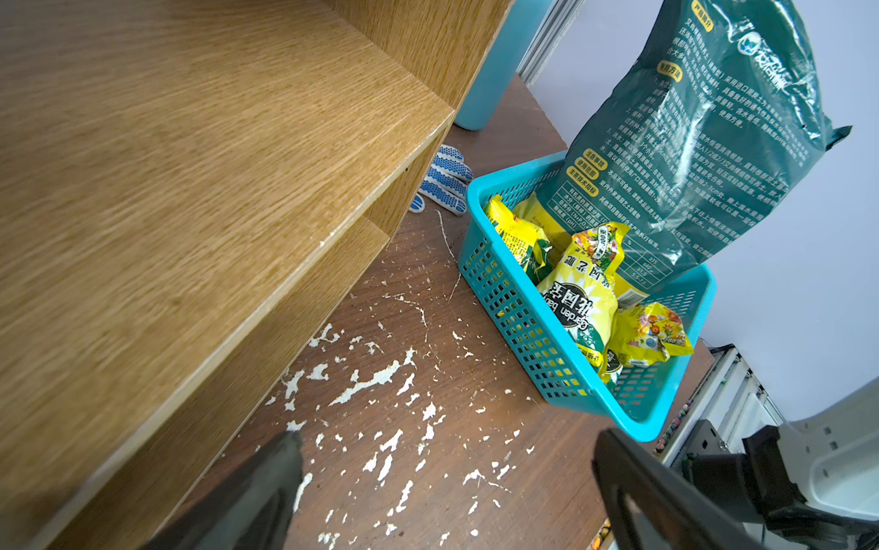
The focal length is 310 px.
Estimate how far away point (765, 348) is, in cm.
56.4
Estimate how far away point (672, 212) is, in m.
0.320
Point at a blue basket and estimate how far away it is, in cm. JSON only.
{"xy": [526, 323], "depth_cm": 31.0}
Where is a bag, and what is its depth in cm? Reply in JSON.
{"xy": [709, 130], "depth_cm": 29.6}
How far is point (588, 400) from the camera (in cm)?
28.1
